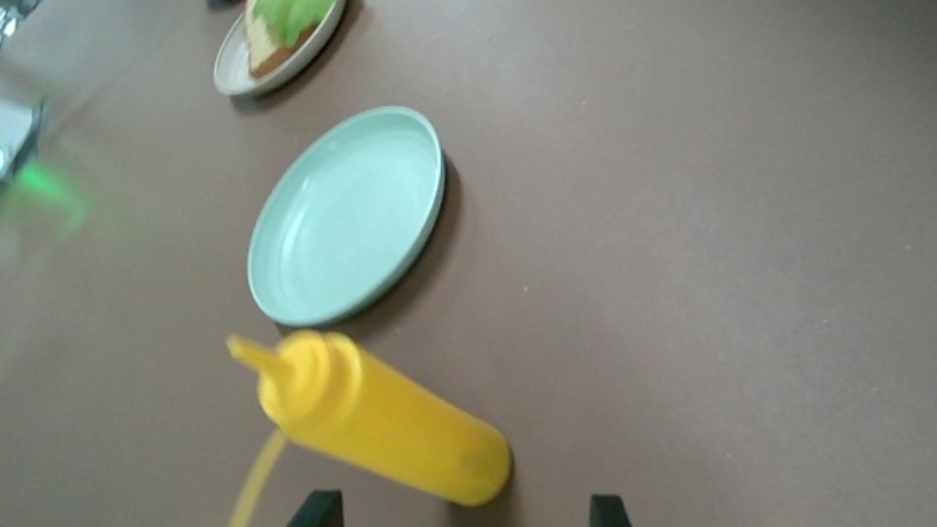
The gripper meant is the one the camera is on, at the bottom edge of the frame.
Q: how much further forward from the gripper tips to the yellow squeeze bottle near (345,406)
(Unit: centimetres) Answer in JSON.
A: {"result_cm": 10.5}
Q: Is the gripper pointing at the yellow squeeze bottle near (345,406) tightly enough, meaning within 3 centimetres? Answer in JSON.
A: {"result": false}
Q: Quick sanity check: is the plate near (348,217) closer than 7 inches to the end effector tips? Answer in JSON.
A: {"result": false}
